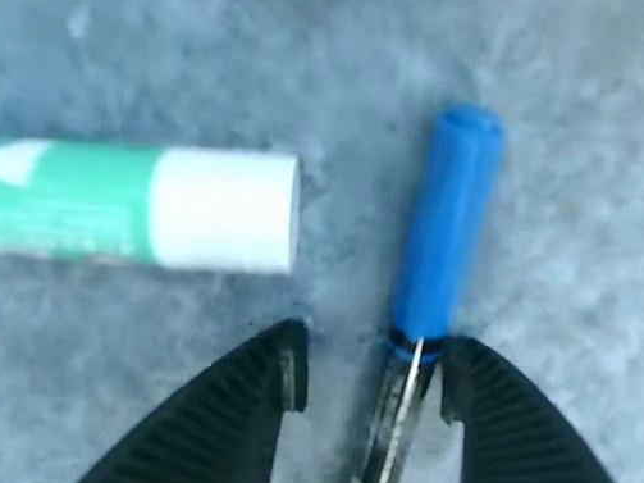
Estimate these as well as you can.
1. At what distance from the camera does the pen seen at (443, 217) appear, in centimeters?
10.7 centimeters from the camera.
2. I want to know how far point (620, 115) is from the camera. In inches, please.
Roughly 4.1 inches.
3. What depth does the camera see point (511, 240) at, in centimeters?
About 11.6 centimeters from the camera.
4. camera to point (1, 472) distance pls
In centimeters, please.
Around 14.9 centimeters.
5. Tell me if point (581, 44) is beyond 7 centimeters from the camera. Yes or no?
yes
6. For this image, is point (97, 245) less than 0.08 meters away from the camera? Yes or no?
no
